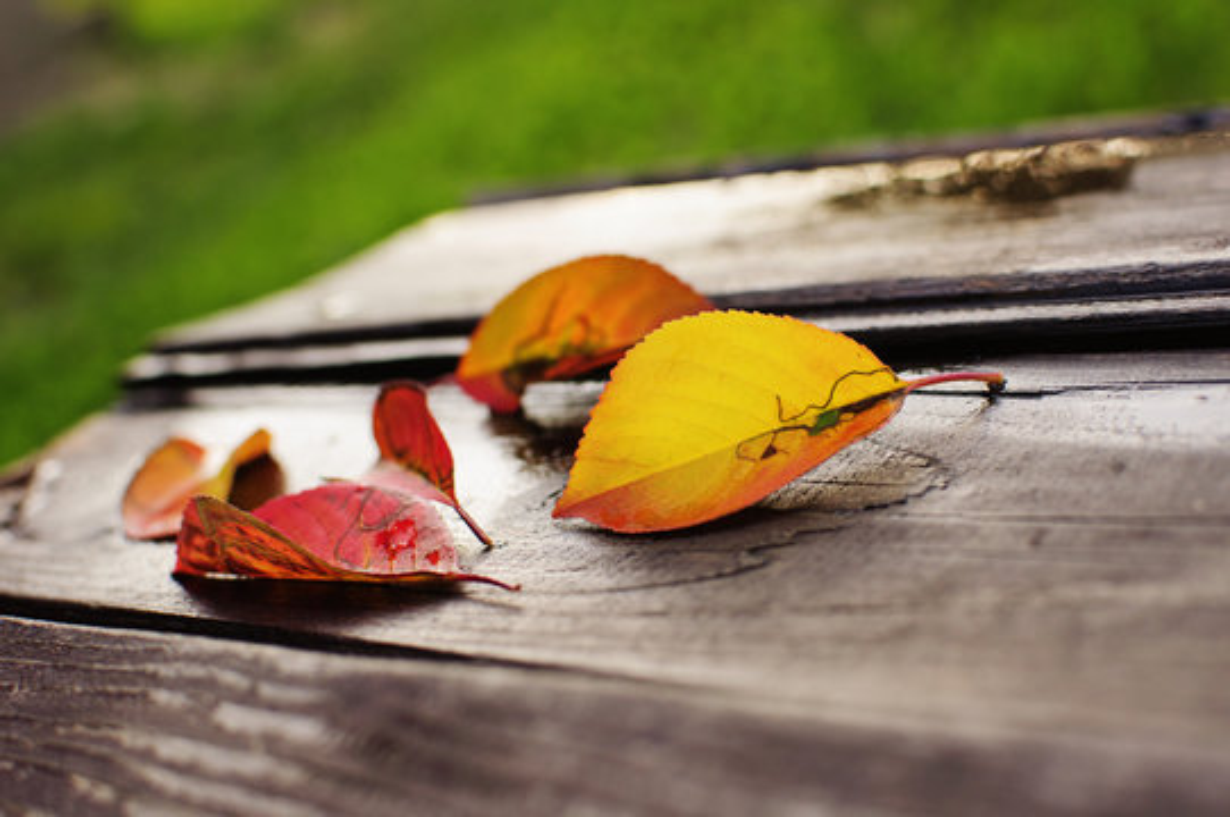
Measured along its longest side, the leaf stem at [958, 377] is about 0.017 m.
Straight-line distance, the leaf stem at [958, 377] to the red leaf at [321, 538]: 0.113 m.
